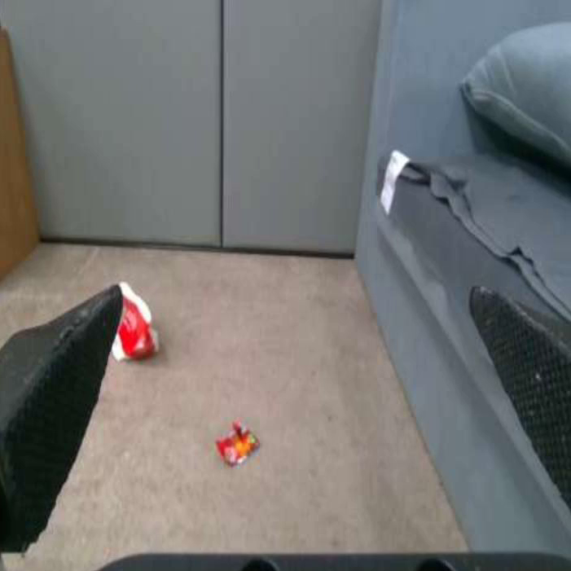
Judging by the image, how wide do you think the small red wrapper is?
2.4 in
Which of the small red wrapper and the sofa is at the front, depth-wise?
the sofa
Estimate the distance that separates the sofa and the small red wrapper.
16.8 in
